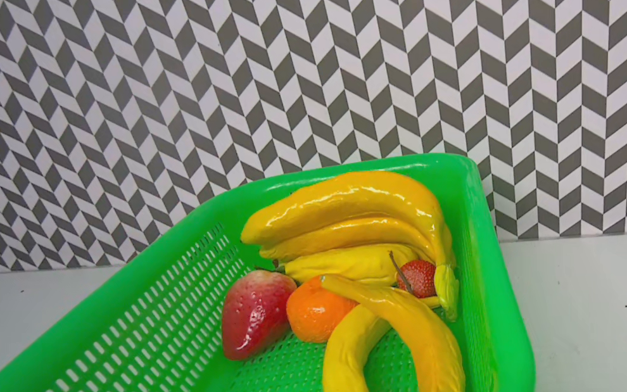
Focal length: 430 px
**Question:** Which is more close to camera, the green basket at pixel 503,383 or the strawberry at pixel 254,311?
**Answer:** Should be the green basket.

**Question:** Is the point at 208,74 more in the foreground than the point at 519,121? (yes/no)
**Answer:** no

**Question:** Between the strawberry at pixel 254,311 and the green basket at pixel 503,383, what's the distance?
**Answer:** Around 24.6 cm, point to point.

